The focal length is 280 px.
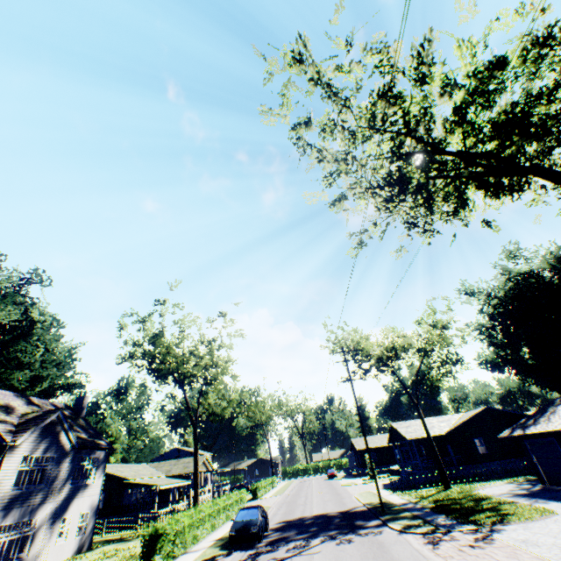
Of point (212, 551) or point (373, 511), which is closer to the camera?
point (212, 551)

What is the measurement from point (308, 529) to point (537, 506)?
13581 mm

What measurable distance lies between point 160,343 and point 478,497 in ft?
105

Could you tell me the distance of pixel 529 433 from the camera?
2058cm

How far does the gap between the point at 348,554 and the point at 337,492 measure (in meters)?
27.1

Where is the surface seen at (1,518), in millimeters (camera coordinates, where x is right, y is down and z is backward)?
(-16360, 13946, -16438)

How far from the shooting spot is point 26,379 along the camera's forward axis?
46.2 m

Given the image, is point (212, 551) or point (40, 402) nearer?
point (212, 551)

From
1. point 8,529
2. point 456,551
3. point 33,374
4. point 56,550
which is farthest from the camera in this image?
point 33,374

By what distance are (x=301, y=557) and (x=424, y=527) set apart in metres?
6.81

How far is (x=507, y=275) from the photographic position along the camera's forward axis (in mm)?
44219

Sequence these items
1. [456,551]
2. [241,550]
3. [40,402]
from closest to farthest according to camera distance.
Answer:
[456,551], [241,550], [40,402]

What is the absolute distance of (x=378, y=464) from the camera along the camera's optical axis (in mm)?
56656

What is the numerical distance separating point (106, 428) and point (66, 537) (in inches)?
2093

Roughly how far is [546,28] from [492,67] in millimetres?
2591

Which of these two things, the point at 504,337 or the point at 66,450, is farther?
the point at 504,337

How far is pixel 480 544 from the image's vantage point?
11438mm

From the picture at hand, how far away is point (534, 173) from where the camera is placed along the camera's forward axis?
929 cm

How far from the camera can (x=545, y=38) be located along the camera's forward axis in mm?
8664

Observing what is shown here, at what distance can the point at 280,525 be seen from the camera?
68.2 feet

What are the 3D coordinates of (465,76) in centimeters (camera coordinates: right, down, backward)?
(583, -641, -883)

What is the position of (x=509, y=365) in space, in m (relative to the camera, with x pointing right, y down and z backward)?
(35.75, 13.19, -43.75)

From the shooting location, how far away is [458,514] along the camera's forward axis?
16.4m
